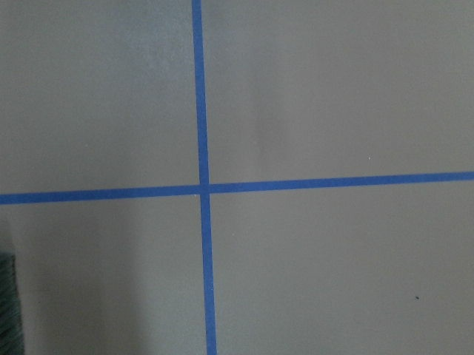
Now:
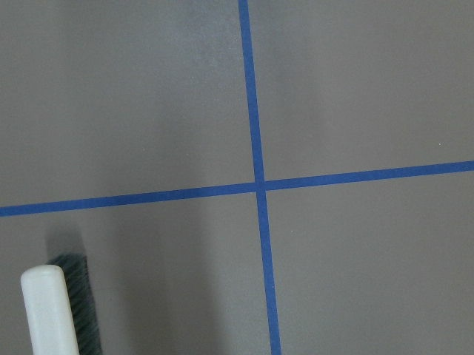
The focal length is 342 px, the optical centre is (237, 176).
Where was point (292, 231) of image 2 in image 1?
[233, 234]
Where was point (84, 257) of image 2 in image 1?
[12, 256]
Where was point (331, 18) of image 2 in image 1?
[280, 33]
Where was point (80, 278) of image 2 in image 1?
[5, 278]
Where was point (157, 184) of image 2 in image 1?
[98, 182]
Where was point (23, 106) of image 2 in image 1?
out of view
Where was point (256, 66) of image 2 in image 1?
[207, 71]
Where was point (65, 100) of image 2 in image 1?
[2, 88]
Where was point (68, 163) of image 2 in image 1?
[1, 155]
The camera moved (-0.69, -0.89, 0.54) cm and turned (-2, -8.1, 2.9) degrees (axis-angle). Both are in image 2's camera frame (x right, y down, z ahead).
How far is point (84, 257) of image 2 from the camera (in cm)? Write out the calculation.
Match in image 1: (12, 256)
Lens distortion: small
With the camera's turn undone = (12, 256) rotated by (2, 8.1, -2.9) degrees = (81, 247)
Parallax in y = 247 - 257 = -10 px
Pixels from centre = 247 - 176 = 71 px
Depth = (focal length * move down - pixels from centre * move ahead) / parallax = (342 * (-0.89) - 71 * 0.54) / (-10) = (-304.38 - 38.34) / (-10) = -342.72 / (-10) = 34.3 cm
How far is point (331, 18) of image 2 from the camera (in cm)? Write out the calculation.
Match in image 1: (280, 33)
Lens distortion: small
With the camera's turn undone = (280, 33) rotated by (2, 8.1, -2.9) degrees = (323, 11)
Parallax in x = 323 - 331 = -8 px, too small to triangulate
Estimated depth ~ 34.9 cm
